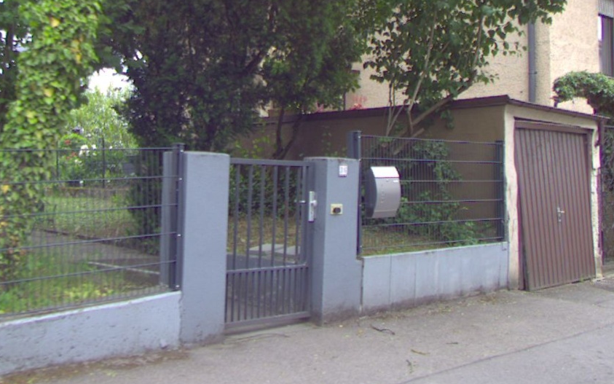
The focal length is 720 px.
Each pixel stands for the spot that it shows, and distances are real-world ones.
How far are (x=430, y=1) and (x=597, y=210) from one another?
3.70m

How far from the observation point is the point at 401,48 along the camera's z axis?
937 centimetres

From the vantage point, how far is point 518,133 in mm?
8854

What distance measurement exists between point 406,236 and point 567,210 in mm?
2302

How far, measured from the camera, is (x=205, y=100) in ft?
26.6

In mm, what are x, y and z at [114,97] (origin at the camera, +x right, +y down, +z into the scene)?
(-2224, -1057, 8159)

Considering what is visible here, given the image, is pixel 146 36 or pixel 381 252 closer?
pixel 381 252

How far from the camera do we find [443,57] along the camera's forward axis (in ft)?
30.7

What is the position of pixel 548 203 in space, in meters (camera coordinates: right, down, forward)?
(2.77, 0.11, 9.34)

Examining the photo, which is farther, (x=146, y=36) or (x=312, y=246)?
(x=146, y=36)

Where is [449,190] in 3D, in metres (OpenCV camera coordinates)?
(1.60, -0.03, 8.99)

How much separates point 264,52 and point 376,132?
2.50 meters

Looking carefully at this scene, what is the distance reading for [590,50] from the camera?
523 inches

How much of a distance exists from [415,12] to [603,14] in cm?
681

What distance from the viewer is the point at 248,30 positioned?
7.66 metres

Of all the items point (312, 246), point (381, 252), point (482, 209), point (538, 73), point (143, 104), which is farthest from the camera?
point (538, 73)

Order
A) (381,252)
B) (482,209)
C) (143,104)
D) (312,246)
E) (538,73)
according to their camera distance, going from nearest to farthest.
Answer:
(312,246), (381,252), (143,104), (482,209), (538,73)

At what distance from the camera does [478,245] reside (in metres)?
8.18

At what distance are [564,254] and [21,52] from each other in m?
7.07

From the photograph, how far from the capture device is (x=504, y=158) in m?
8.60

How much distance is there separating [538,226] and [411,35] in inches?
104

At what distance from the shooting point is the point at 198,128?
8.32 m

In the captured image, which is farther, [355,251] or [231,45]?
[231,45]
